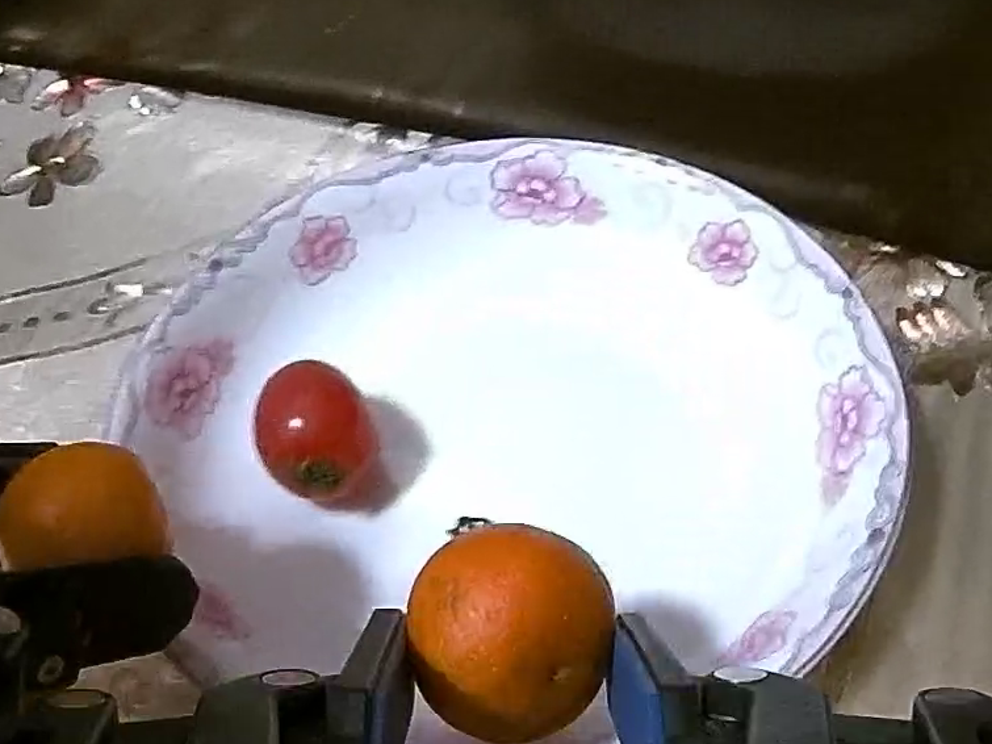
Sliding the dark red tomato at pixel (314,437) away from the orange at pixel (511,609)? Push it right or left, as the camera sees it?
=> left
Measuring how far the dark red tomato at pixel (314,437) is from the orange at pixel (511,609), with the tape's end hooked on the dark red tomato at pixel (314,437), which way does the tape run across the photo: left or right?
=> right
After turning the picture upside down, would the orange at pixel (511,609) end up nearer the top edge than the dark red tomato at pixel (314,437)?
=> yes
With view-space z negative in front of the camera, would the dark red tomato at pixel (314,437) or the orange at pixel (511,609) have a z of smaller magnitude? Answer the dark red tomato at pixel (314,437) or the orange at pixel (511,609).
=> the orange
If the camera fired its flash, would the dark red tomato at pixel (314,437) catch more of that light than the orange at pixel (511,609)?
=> no
